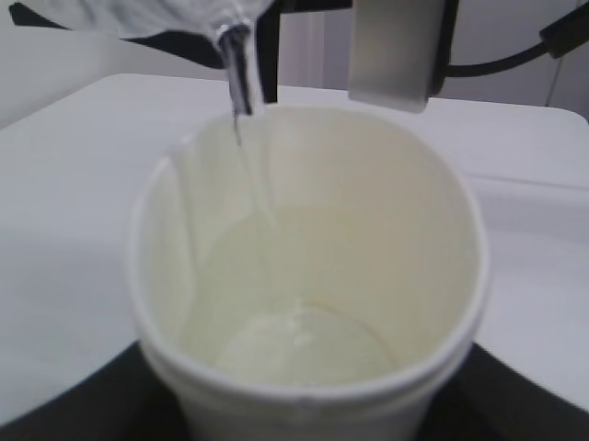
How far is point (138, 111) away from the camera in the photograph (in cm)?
50.4

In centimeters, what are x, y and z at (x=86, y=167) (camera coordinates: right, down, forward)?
(-18.0, -3.3, 39.6)

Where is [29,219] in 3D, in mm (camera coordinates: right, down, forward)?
(-192, 10, 331)

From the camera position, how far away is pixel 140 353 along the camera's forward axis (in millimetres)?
86

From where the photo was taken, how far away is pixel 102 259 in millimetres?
292

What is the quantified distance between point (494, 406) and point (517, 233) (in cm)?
27.5

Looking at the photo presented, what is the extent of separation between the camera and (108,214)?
1.097 ft

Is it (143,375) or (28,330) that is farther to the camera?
(28,330)

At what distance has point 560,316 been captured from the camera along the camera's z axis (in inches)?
9.87

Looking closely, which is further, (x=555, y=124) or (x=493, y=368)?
(x=555, y=124)

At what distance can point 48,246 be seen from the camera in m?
0.303

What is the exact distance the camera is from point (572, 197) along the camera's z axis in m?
0.352

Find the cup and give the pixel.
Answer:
(304, 276)

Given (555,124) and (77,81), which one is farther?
(77,81)

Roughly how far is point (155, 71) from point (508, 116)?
0.500 meters

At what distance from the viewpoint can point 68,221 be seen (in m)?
0.327

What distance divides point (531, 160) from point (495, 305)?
7.81 inches

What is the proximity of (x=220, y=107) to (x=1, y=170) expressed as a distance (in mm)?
220
